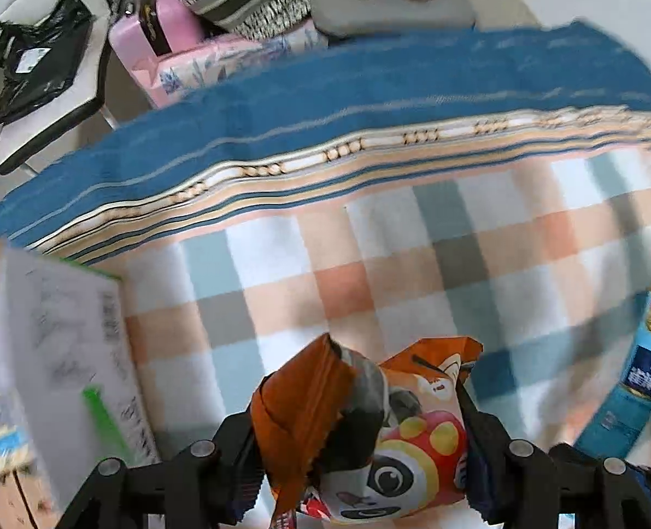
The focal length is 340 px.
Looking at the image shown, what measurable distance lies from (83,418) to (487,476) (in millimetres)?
181

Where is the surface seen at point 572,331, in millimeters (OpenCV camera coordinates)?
(159, 41, 171)

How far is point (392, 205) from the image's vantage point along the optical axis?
0.646ft

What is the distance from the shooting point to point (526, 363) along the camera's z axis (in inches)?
6.84

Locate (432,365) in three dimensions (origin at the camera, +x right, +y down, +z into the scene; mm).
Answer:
(34, 32, 99)

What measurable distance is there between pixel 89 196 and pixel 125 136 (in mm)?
56

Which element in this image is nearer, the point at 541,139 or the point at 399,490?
the point at 399,490

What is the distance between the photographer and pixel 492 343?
0.586 ft

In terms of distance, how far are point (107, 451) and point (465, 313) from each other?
223 millimetres

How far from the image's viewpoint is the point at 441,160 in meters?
0.20

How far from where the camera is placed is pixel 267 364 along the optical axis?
0.18m

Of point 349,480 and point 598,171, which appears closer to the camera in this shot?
point 349,480

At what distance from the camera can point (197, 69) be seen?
0.69m

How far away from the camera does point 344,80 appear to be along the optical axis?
0.22 m

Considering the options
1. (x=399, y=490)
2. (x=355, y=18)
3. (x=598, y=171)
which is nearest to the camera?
(x=399, y=490)

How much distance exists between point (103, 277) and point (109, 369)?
0.06 meters

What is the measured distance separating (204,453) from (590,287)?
0.23 m

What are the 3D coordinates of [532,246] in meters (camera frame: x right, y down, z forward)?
(0.130, -0.014, 0.183)

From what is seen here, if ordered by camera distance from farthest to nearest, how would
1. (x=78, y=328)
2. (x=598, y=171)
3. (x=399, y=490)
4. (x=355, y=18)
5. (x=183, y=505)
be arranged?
(x=355, y=18) → (x=598, y=171) → (x=78, y=328) → (x=399, y=490) → (x=183, y=505)

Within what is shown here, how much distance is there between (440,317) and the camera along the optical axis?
185 millimetres

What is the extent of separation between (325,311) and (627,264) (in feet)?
0.72

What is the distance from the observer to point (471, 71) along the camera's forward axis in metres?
0.21

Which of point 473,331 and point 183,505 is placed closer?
point 183,505
